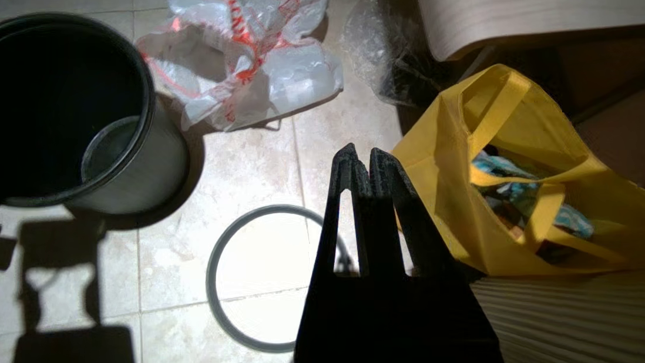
Give me the depth of the surface at <166, 127>. In millimeters, please.
~558 mm
what is distance of the surface at <29, 33> to the camera
In millimeters, please.
~500 mm
I want to know how far the surface at <494, 86> is from the camera. In millimeters, please.
~436 mm
From this vantage point, how far off is the surface at <427, 71>? In millimeters, please.
~726 mm
Guess how far the surface at <476, 202> is from the lens. In millimeters, please.
~448 mm
I'd like the distance from the camera to the surface at <194, 156>. In millimeters, please.
~736 mm
